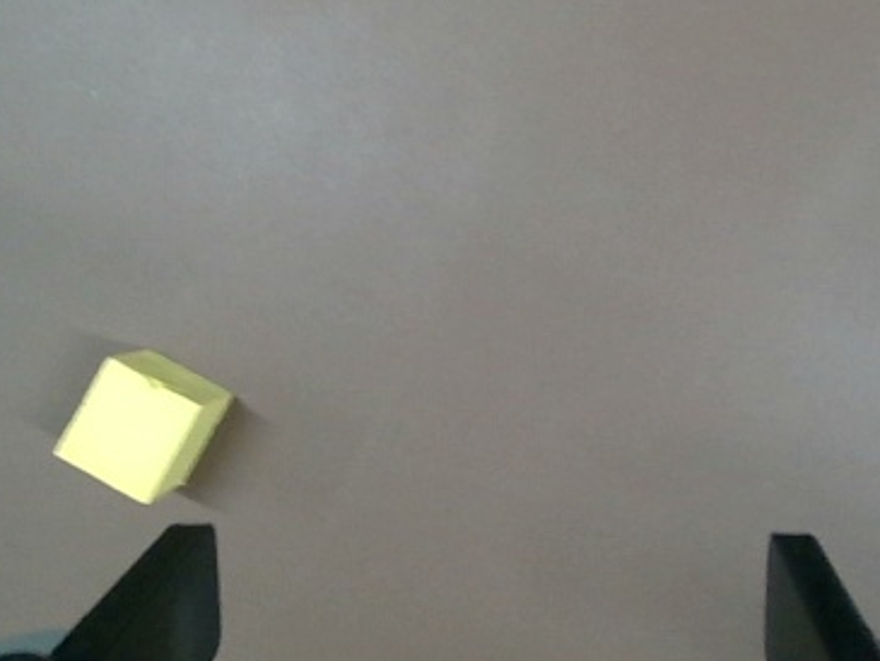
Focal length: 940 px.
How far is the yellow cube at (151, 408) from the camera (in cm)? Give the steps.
Actual span ≈ 7.4 cm
Endpoints: (110, 483), (176, 365)
Span in pixels = √((176 − 110)² + (483 − 365)²) = 135 px
Distance from the camera = focal length × actual span / span in pixels = 940 × 7.4 / 135 = 51.5 cm
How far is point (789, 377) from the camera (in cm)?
59.2
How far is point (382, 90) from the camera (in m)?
0.59
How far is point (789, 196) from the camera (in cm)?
59.6
